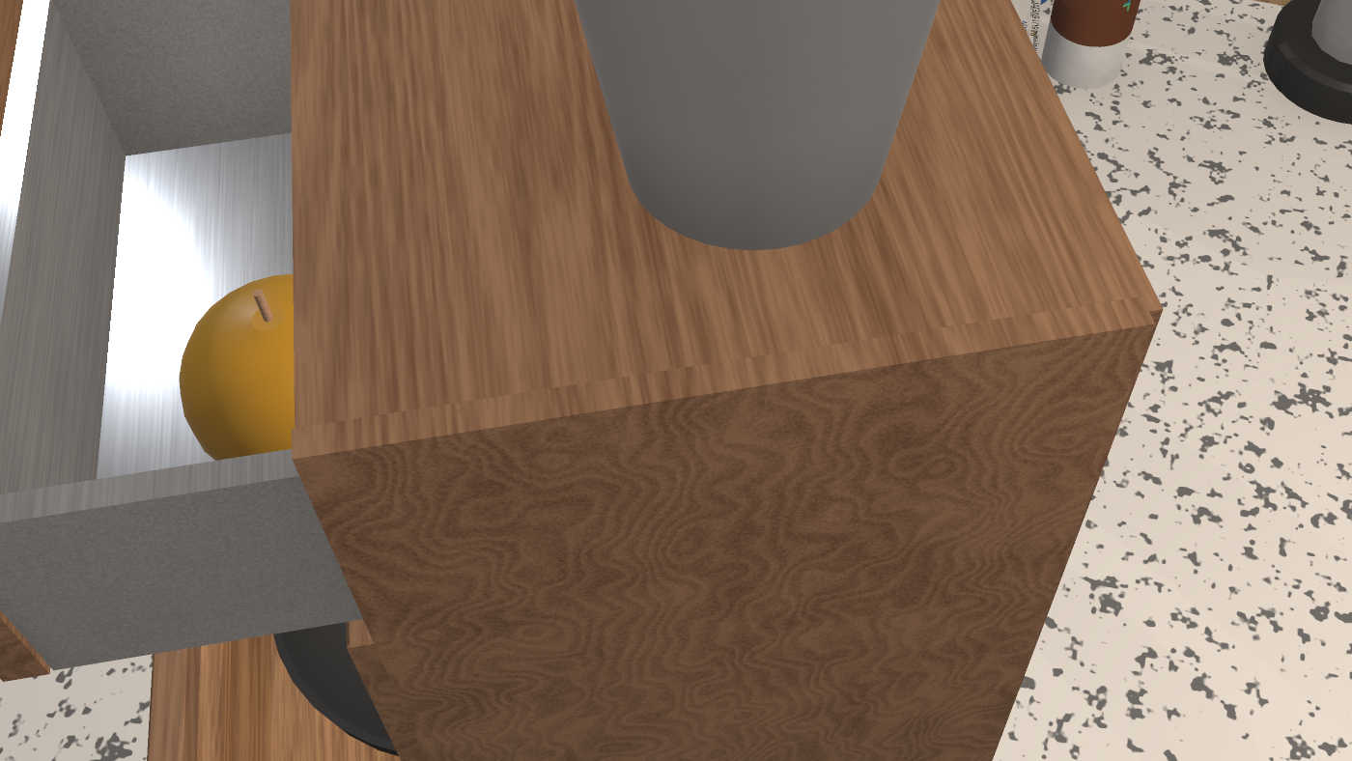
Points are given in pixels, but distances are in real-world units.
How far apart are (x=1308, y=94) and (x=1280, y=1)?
1.757 feet

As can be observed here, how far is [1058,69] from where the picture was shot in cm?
106.9

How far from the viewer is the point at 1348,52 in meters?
1.02

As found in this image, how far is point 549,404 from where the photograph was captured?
30.4cm

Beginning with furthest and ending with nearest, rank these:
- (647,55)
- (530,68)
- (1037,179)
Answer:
(530,68) > (1037,179) > (647,55)

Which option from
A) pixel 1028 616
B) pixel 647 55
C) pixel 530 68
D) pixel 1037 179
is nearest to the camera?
pixel 647 55

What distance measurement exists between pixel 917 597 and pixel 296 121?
0.21m

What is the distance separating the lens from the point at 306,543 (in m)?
0.35

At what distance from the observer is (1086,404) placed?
333 millimetres

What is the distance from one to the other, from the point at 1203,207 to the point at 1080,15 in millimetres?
164

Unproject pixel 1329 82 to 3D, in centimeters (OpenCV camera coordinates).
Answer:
(46.9, -21.4, 101.9)

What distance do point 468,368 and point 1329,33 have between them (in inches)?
36.05

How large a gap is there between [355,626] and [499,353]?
11.9cm

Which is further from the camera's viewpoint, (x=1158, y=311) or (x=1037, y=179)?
(x=1037, y=179)

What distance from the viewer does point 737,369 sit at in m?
0.31

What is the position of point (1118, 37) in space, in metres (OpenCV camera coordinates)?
(0.323, -0.250, 1.036)

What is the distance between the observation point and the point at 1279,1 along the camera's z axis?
1.50 meters

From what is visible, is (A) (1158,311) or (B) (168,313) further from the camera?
(B) (168,313)

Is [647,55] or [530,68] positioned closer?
[647,55]

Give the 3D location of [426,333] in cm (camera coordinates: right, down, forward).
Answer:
(-5.6, -1.0, 31.7)

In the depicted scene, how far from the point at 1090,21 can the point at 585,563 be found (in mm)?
804

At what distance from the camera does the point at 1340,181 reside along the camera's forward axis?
100.6 centimetres

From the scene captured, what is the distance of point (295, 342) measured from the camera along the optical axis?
317 mm
